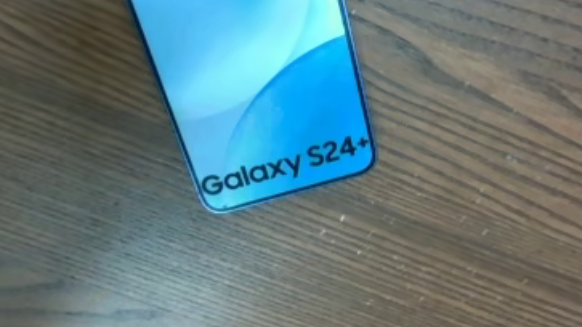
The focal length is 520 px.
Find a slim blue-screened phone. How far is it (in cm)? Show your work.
Pixel: (244, 40)
Endpoints: (149, 56), (344, 1)
Apparent span = sqrt((344 - 149)**2 + (56 - 1)**2) = 203 px
True span ~ 7.5 cm
Distance = focal length * true span / apparent span = 520 * 7.5 / 203 = 19.2 cm
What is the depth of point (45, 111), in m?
0.217
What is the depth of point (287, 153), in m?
0.212
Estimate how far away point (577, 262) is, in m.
0.240
